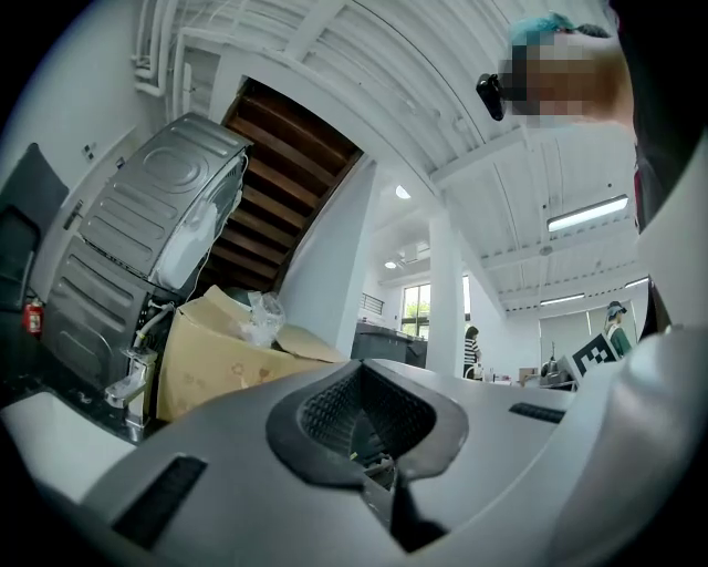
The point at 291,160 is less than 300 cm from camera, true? Yes
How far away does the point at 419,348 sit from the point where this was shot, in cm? 140.5 cm
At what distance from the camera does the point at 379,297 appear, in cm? 433.7 cm
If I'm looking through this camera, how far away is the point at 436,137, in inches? 45.8 in
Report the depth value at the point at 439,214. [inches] 64.7 in
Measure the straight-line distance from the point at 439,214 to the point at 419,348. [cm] 140.2 cm
